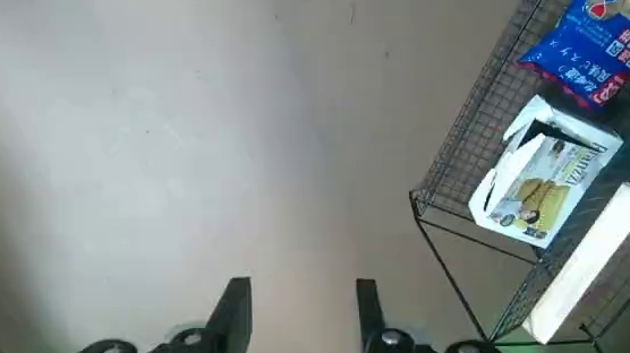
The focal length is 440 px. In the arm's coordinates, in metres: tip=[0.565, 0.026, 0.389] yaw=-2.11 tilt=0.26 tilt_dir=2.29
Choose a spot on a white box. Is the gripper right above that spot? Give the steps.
White box: pixel (545, 174)
Going straight down, the gripper lands at: (349, 75)
Offset right in the picture ≈ 0.218 m
Offset up in the picture ≈ -0.095 m
Picture right, in the arm's axes = (cos(yaw), sin(yaw)) = (cos(-2.11), sin(-2.11)) = (-0.513, -0.858)
Picture up, in the arm's axes = (-sin(yaw), cos(yaw)) = (0.858, -0.513)
Move = offset right * picture right + offset up * picture up = 0.218 * (-0.513, -0.858) + (-0.095) * (0.858, -0.513) = (-0.193, -0.138) m
New position = tip + move = (0.565, 0.026) + (-0.193, -0.138) = (0.372, -0.112) m
Distance to move = sqrt((-0.193)^2 + (-0.138)^2) = 0.237 m
Lined up (within 0.02 m)? 0.237 >= 0.02, so no
